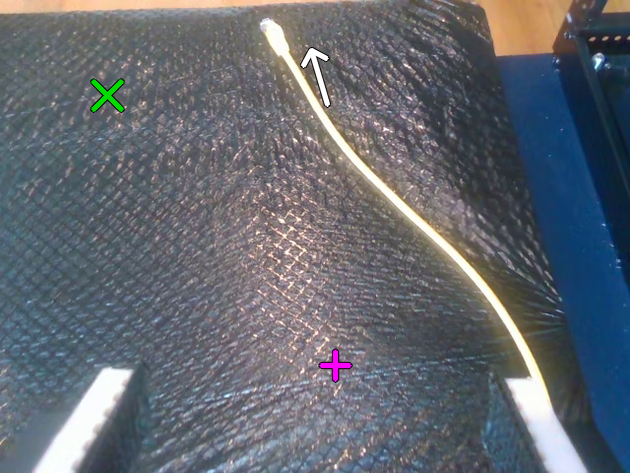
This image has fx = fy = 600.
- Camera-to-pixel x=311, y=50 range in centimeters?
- 51.8 cm
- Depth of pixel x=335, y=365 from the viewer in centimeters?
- 41.0 cm
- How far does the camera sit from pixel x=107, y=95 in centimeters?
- 48.9 cm
